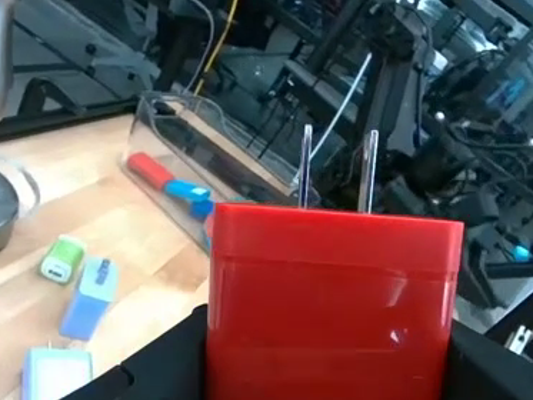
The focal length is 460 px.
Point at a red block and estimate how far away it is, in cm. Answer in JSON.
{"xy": [332, 280], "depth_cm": 8.2}
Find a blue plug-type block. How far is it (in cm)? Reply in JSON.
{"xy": [95, 293], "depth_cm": 37.7}
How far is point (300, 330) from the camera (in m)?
0.083
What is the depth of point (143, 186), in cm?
63.5
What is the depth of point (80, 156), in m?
0.609
